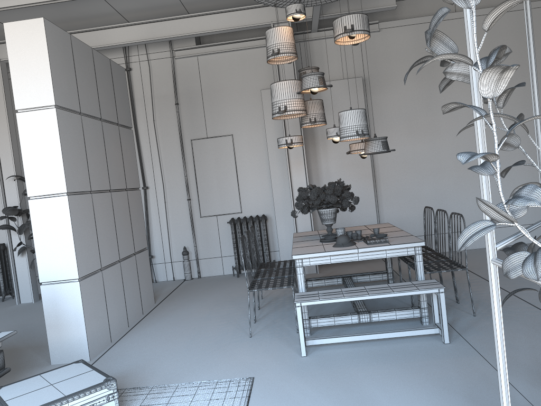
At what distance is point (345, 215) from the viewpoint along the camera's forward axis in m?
7.68

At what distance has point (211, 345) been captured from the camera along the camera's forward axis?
178 inches

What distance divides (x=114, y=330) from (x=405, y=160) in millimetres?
5179

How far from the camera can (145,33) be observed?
7.25 m

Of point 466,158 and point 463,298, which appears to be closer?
point 466,158

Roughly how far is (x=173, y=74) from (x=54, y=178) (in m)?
3.96

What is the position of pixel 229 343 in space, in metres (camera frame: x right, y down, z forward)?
(-0.40, 1.35, 4.51)

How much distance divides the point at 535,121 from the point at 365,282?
4339mm

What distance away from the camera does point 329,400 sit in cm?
315

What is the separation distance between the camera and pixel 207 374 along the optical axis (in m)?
3.83

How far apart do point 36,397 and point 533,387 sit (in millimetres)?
3174

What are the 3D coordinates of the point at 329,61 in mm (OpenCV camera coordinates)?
(972, -2332, 7731)

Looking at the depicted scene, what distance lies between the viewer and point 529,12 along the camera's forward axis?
225 centimetres

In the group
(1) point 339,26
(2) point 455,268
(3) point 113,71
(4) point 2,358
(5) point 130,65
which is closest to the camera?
(4) point 2,358

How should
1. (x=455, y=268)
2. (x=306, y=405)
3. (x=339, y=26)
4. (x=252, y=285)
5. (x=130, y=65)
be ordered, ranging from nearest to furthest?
(x=306, y=405) < (x=455, y=268) < (x=252, y=285) < (x=339, y=26) < (x=130, y=65)

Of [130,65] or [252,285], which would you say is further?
[130,65]

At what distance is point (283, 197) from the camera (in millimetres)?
7726

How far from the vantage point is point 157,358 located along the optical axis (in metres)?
4.33

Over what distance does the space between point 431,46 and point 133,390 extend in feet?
10.6

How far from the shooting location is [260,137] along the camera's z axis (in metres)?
7.87

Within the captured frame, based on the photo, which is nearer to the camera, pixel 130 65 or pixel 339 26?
pixel 339 26

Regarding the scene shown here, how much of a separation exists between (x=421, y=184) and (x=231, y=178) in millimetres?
3169

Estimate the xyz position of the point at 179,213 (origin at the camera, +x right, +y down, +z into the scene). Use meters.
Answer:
(-1.55, 0.19, 8.02)
